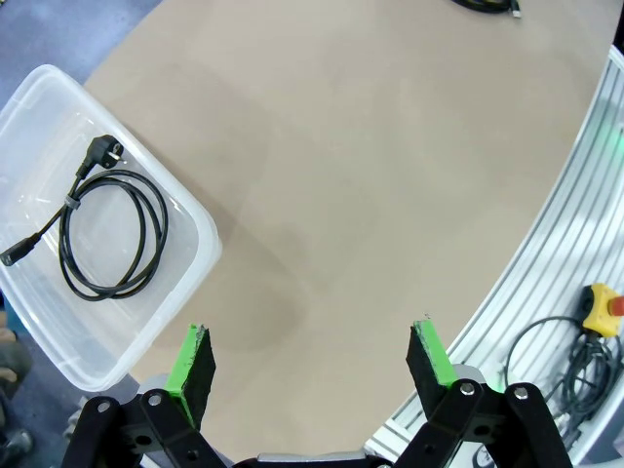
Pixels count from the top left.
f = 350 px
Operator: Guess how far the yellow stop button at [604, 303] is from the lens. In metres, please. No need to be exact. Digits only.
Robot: 0.45
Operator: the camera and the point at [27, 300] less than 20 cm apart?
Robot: no
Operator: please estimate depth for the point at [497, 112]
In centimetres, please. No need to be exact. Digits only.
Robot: 39
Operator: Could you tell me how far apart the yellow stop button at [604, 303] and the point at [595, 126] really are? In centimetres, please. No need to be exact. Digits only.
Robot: 36
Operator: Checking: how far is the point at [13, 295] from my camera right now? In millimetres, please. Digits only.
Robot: 265
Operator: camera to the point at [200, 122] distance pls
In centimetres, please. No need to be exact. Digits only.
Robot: 39
